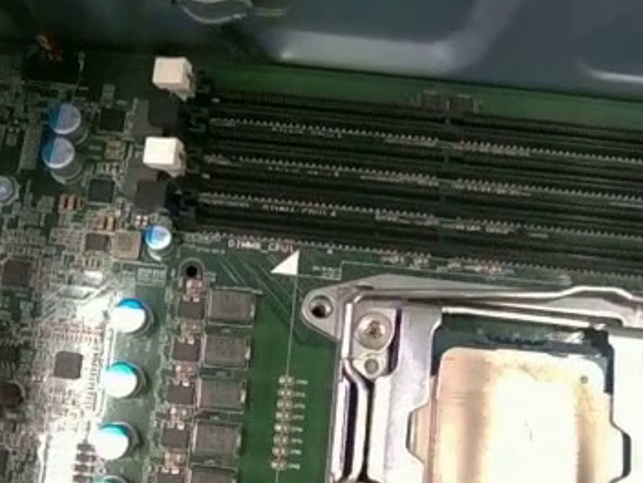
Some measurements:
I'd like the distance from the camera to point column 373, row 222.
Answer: 18.1 cm
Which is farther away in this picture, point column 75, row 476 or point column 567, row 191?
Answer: Point column 567, row 191
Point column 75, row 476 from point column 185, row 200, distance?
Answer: 6.9 cm
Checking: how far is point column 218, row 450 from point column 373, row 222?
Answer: 6.6 cm
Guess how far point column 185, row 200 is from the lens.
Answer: 16.6 cm
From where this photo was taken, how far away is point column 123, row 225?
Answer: 17.6 cm
